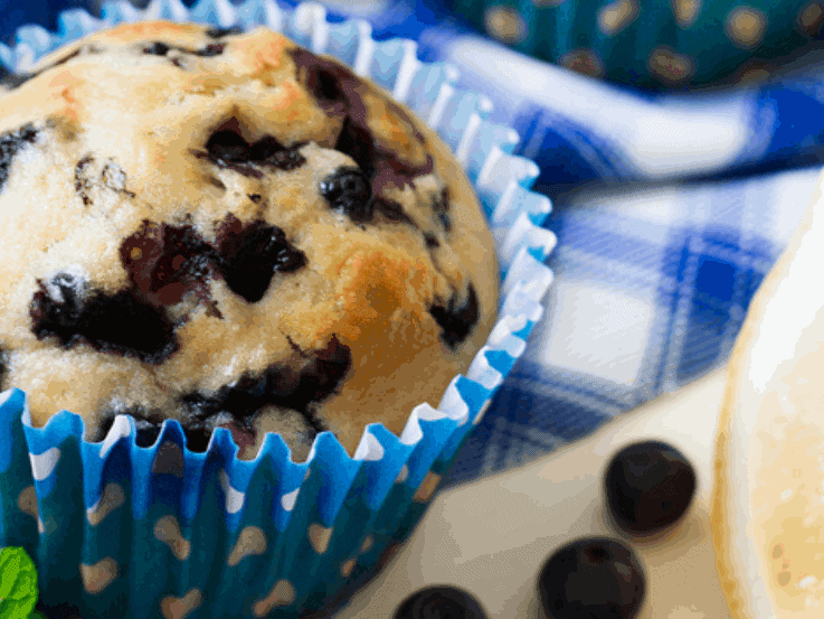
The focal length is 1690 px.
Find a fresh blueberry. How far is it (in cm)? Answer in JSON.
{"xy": [649, 487], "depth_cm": 19.7}
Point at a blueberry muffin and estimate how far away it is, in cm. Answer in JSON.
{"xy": [197, 241], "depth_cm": 17.7}
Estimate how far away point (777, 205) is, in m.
0.23
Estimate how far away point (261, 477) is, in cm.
17.1
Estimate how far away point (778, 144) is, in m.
0.24
